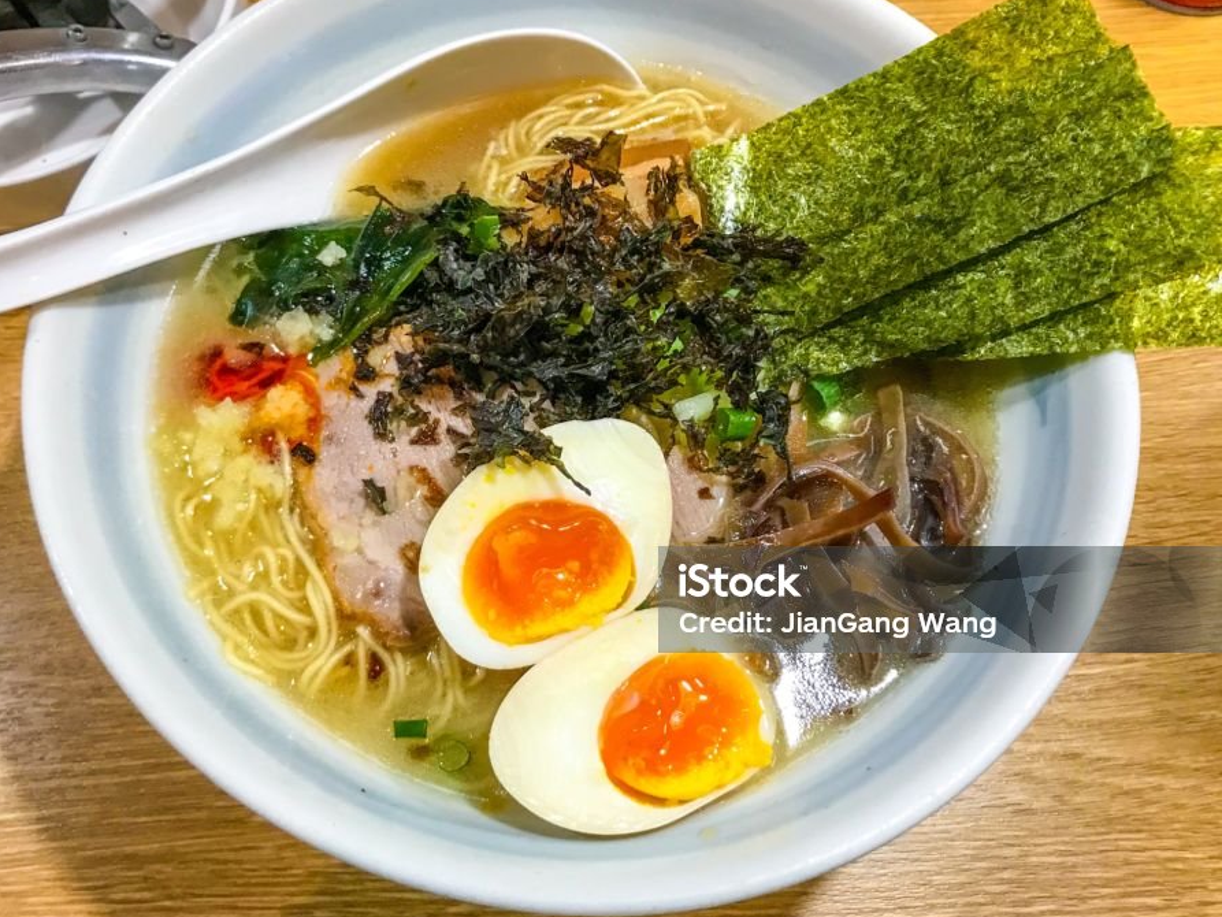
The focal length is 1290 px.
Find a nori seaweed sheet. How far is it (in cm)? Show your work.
Location: (906, 119)
Opposite edges: (708, 219), (1099, 22)
Span in the image = √((1099 - 708)² + (219 - 22)²) = 438 px
Real span ≈ 8.7 cm
Depth = focal length × real span / span in the image = 1290 × 8.7 / 438 = 25.6 cm
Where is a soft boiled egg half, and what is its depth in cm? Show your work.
Location: (630, 730)
Opposite edges: (489, 753), (772, 711)
Span in the image = √((772 - 489)² + (753 - 711)²) = 286 px
Real span ≈ 5.0 cm
Depth = focal length × real span / span in the image = 1290 × 5.0 / 286 = 22.6 cm
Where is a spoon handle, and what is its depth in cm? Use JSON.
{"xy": [84, 242], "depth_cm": 23.8}
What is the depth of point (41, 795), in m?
0.25
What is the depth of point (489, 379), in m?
0.26
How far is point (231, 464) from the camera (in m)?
0.26
